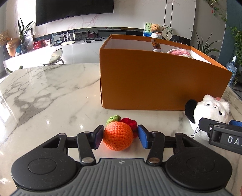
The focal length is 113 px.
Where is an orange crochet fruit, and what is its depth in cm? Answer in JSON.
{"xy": [118, 137], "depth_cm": 12.6}
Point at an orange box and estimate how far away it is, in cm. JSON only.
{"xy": [159, 84], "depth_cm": 18.6}
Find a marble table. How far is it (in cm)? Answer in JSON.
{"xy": [45, 93], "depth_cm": 25.3}
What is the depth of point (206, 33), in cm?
122.6
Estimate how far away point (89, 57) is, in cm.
134.5
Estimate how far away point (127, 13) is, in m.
1.179
